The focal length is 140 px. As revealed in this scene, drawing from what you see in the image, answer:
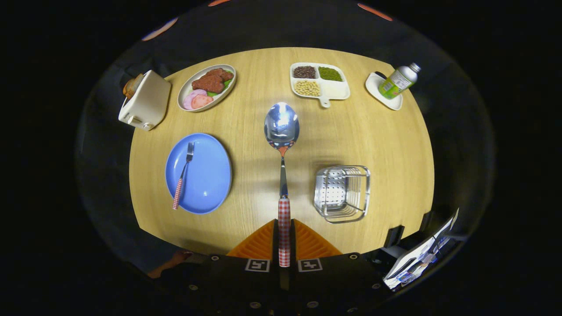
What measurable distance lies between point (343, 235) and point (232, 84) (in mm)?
518

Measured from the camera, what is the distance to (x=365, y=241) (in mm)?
271

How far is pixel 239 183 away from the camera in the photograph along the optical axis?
0.993 feet

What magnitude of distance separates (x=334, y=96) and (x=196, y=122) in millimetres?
370

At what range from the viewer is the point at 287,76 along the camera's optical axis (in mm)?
329

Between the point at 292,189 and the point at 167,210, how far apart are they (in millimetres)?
390

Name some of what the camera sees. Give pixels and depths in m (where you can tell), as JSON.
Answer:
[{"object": "square wire cutlery holder", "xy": [343, 193]}, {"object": "blue plate", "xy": [210, 175], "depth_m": 0.300}]

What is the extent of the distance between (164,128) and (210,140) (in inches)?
9.21

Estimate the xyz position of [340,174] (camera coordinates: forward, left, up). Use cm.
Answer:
(28.3, -11.5, -2.5)

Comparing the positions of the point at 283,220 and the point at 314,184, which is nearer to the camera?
the point at 283,220

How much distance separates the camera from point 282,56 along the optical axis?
1.126 ft

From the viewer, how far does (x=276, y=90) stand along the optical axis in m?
0.324

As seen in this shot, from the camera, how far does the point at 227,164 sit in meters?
0.291

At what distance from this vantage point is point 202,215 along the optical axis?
30.1cm

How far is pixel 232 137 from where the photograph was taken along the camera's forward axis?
31.5cm

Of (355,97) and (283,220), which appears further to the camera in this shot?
(355,97)

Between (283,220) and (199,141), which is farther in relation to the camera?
(199,141)

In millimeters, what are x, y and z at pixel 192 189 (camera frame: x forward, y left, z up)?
(300, 228, -74)
